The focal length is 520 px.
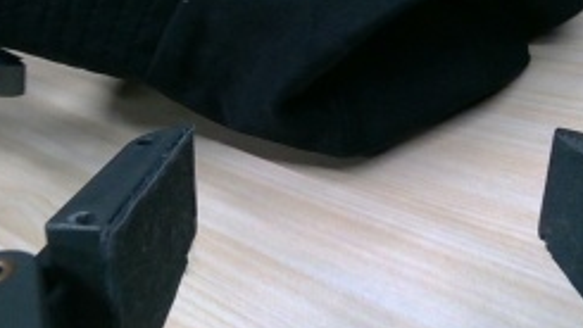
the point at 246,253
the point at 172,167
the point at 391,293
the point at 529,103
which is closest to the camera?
the point at 172,167

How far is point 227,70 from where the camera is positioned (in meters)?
0.206

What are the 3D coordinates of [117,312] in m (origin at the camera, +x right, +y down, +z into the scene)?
(-0.023, 0.019, 0.071)

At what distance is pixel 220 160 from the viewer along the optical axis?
0.230 meters

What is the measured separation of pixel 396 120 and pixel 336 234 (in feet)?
0.172

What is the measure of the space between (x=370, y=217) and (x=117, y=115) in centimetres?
15.4

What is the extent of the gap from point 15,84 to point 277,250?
133 mm

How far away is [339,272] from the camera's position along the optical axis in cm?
17.6

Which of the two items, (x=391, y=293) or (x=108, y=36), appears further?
(x=108, y=36)

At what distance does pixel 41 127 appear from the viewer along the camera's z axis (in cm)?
28.4

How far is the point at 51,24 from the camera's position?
20.6cm

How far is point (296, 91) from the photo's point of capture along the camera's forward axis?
0.618ft

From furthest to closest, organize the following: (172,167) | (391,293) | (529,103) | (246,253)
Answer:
(529,103) > (246,253) > (391,293) > (172,167)

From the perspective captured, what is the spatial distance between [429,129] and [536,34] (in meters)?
0.084

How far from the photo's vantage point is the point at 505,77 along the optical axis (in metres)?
0.218

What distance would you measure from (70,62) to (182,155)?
15.0 centimetres

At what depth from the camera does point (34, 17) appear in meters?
0.204

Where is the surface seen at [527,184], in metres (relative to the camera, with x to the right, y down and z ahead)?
(0.085, 0.007, 0.183)

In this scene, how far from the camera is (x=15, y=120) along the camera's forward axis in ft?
0.971

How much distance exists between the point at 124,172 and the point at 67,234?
0.017 meters

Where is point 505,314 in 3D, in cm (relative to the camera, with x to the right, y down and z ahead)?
(6.3, 4.4, 15.2)

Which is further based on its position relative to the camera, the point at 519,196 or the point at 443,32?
the point at 443,32

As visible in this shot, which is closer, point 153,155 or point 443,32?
point 153,155
